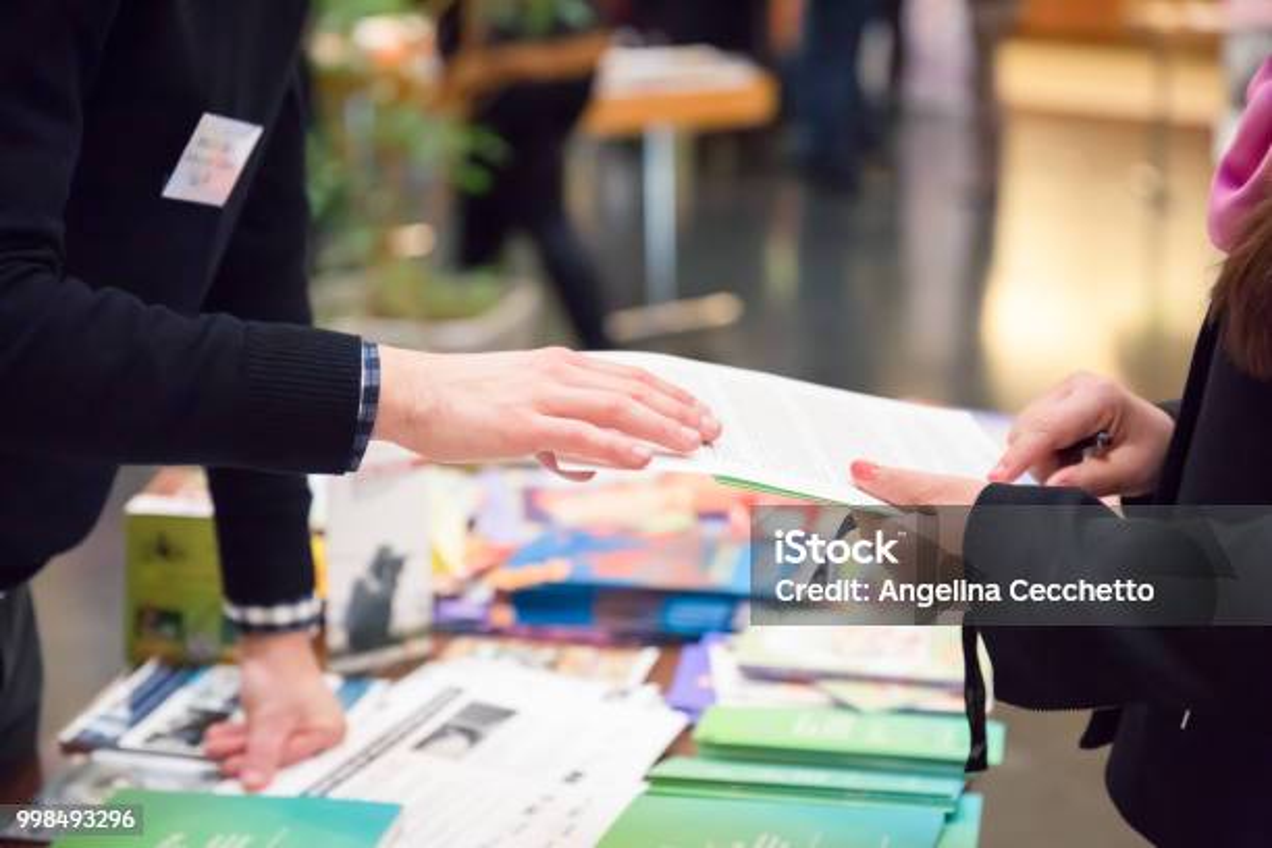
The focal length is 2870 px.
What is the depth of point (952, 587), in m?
1.862
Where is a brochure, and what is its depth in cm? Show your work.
Pixel: (811, 431)
Opposite edges: (599, 356), (994, 460)
Size in pixels = √((994 − 599)² + (460 − 356)²) = 408 px
Physical size ≈ 28.1 cm
Distance from the camera = focal length × physical size / size in pixels = 2870 × 28.1 / 408 = 197.7 cm
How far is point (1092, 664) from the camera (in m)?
1.807
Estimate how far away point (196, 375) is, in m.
1.843
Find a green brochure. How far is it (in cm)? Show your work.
Pixel: (803, 782)
Opposite edges: (649, 774), (961, 790)
Size in pixels = √((961 − 649)² + (790 − 774)²) = 312 px
Physical size ≈ 22.9 cm
Distance from the camera = focal length × physical size / size in pixels = 2870 × 22.9 / 312 = 210.7 cm
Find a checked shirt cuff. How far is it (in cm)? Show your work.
Pixel: (366, 402)
Opposite edges: (354, 470), (373, 343)
Size in pixels = √((373 − 354)² + (470 − 343)²) = 128 px
Physical size ≈ 8.4 cm
Distance from the camera = focal length × physical size / size in pixels = 2870 × 8.4 / 128 = 188.3 cm
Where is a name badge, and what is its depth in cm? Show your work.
Pixel: (213, 161)
Opposite edges: (183, 198), (244, 121)
Size in pixels = √((244 − 183)² + (198 − 121)²) = 98 px
Physical size ≈ 7.0 cm
Distance from the camera = focal length × physical size / size in pixels = 2870 × 7.0 / 98 = 205.0 cm
